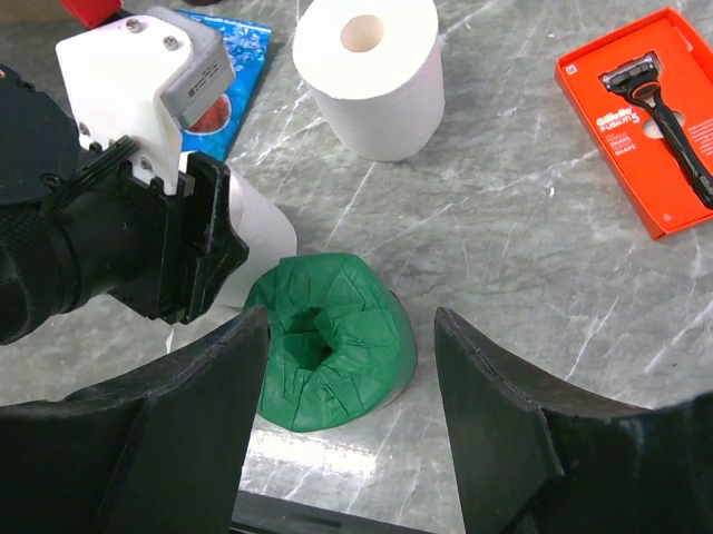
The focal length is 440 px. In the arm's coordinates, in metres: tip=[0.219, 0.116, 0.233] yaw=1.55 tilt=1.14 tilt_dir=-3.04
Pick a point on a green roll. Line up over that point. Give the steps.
Green roll: at (342, 345)
Going straight down, the gripper lands at: (432, 351)
Error right in the image ~ -0.039 m
Error up in the image ~ -0.002 m
Image right, in the arm's axes = (cos(yaw), sin(yaw)) = (cos(1.55), sin(1.55)) = (0.021, 1.000)
Image up, in the arm's axes = (-sin(yaw), cos(yaw)) = (-1.000, 0.021)
Move = error right * image right + error up * image up = -0.039 * (0.021, 1.000) + (-0.002) * (-1.000, 0.021) = (0.001, -0.039) m
Target = tip + move = (0.219, 0.116) + (0.001, -0.039) = (0.220, 0.077) m
Distance to move = sqrt(0.001**2 + (-0.039)**2) = 0.039 m
Lined up before the move (within 0.02 m)? 0.039 >= 0.02, so no
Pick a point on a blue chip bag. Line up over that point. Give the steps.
Blue chip bag: at (212, 136)
Going straight down, the gripper lands at: (432, 351)
Error right in the image ~ -0.211 m
Error up in the image ~ 0.215 m
Image right, in the arm's axes = (cos(yaw), sin(yaw)) = (cos(1.55), sin(1.55)) = (0.021, 1.000)
Image up, in the arm's axes = (-sin(yaw), cos(yaw)) = (-1.000, 0.021)
Move = error right * image right + error up * image up = -0.211 * (0.021, 1.000) + 0.215 * (-1.000, 0.021) = (-0.219, -0.206) m
Target = tip + move = (0.219, 0.116) + (-0.219, -0.206) = (0.000, -0.090) m
Distance to move = sqrt((-0.219)**2 + (-0.206)**2) = 0.301 m
Lined up before the move (within 0.02 m)? 0.301 >= 0.02, so no
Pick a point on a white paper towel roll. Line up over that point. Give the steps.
White paper towel roll: at (364, 55)
Going straight down, the gripper lands at: (432, 351)
Error right in the image ~ -0.028 m
Error up in the image ~ 0.208 m
Image right, in the arm's axes = (cos(yaw), sin(yaw)) = (cos(1.55), sin(1.55)) = (0.021, 1.000)
Image up, in the arm's axes = (-sin(yaw), cos(yaw)) = (-1.000, 0.021)
Move = error right * image right + error up * image up = -0.028 * (0.021, 1.000) + 0.208 * (-1.000, 0.021) = (-0.209, -0.024) m
Target = tip + move = (0.219, 0.116) + (-0.209, -0.024) = (0.010, 0.092) m
Distance to move = sqrt((-0.209)**2 + (-0.024)**2) = 0.210 m
Lined up before the move (within 0.02 m)? 0.210 >= 0.02, so no
